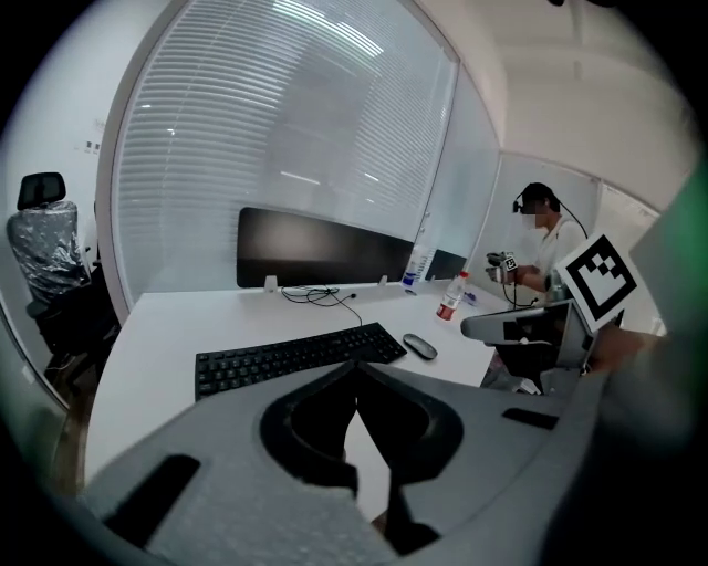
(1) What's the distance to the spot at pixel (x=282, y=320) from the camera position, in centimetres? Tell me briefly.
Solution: The depth of the spot at pixel (x=282, y=320) is 41.3 centimetres.
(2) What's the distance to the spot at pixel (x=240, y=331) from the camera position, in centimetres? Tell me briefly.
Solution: The depth of the spot at pixel (x=240, y=331) is 33.3 centimetres.
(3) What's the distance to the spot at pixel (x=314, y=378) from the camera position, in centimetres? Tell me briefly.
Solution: The depth of the spot at pixel (x=314, y=378) is 7.9 centimetres.
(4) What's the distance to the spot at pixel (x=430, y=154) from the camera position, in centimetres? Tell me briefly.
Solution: The depth of the spot at pixel (x=430, y=154) is 71.2 centimetres.
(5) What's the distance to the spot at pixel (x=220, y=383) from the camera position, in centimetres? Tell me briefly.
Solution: The depth of the spot at pixel (x=220, y=383) is 19.7 centimetres.
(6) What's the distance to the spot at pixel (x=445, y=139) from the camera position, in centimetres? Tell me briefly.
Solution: The depth of the spot at pixel (x=445, y=139) is 72.2 centimetres.
